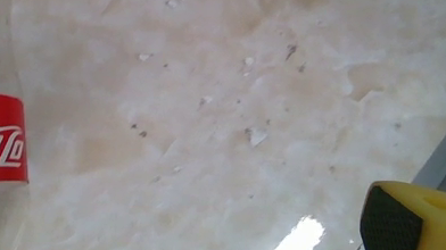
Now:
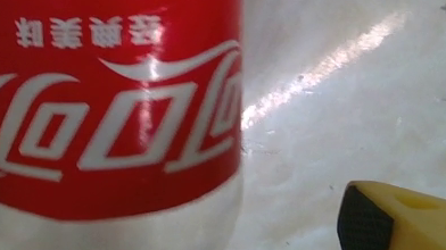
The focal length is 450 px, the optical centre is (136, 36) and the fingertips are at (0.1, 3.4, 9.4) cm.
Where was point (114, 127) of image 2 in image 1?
out of view
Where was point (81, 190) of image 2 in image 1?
out of view
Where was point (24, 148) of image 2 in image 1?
out of view
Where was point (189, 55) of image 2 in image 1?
[0, 126]
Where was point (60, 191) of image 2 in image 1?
out of view
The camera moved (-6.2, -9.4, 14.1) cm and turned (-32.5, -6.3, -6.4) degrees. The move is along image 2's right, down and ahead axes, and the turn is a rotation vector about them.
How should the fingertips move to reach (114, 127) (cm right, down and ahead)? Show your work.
Match in image 1: out of view, so can't triangulate
Depth ≈ 7.2 cm
Right of the camera = (x - centre x) × depth / focal length = (114 - 136) × 7.2 / 450 = -0.4 cm
Down from the camera = (y - centre y) × depth / focal length = (127 - 36) × 7.2 / 450 = 1.5 cm
Offset = (right, down, depth) - fingertips = (-0.4, 1.5, 7.2) - (0.1, 3.4, 9.4) = (-0.5, -1.9, -2.2) cm
Between the fingers? no
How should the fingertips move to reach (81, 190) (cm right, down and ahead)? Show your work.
Match in image 1: out of view, so can't triangulate
Depth ≈ 7.4 cm
Right of the camera = (x - centre x) × depth / focal length = (81 - 136) × 7.4 / 450 = -0.9 cm
Down from the camera = (y - centre y) × depth / focal length = (190 - 36) × 7.4 / 450 = 2.5 cm
Offset = (right, down, depth) - fingertips = (-0.9, 2.5, 7.4) - (0.1, 3.4, 9.4) = (-1.0, -0.9, -2.0) cm
Between the fingers? maybe
